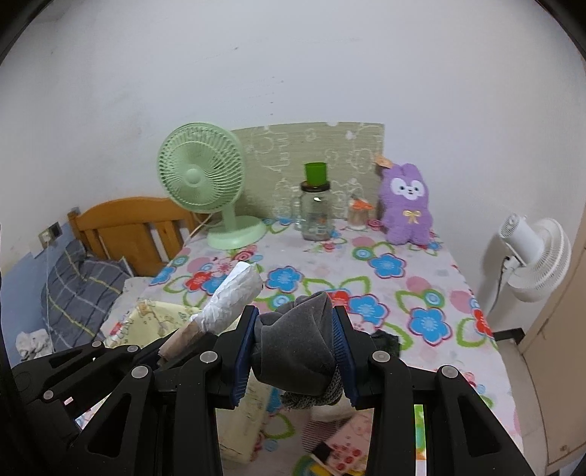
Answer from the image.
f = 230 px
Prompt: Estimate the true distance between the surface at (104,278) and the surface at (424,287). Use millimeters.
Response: 1135 mm

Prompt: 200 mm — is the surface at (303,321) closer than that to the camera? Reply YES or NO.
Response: YES

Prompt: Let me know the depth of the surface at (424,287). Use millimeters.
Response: 396 mm

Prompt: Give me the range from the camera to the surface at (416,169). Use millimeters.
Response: 563 mm

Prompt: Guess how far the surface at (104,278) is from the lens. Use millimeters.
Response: 758 mm

